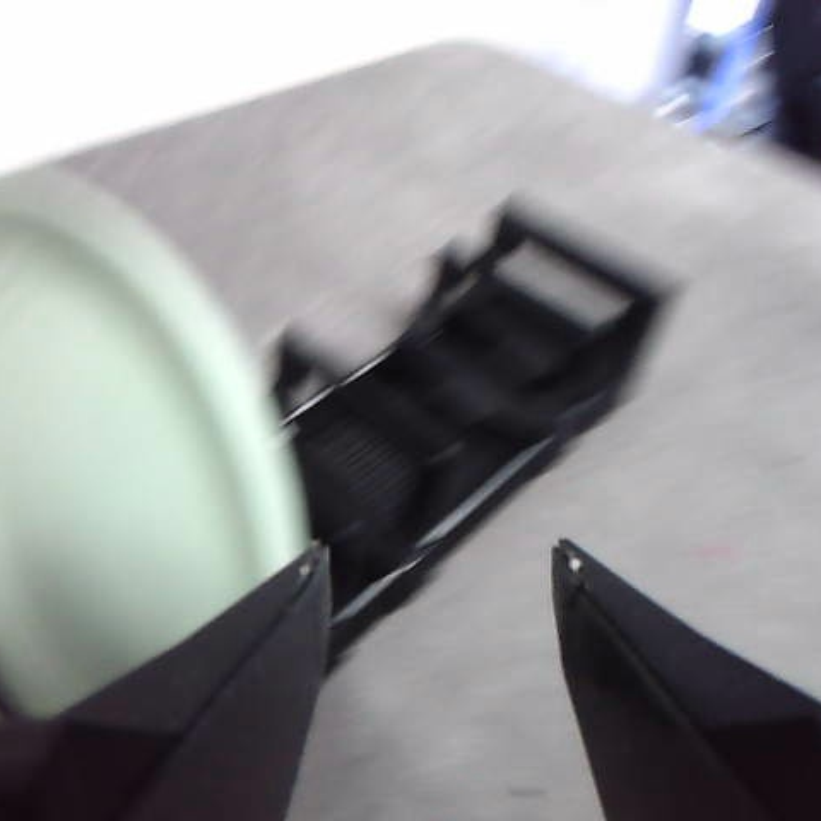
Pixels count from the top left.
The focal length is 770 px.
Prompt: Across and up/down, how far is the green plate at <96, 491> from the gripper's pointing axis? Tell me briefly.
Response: Shift 0.113 metres left and 0.043 metres down.

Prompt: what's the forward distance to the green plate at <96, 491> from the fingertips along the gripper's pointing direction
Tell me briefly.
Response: About 0.116 metres, forward only.

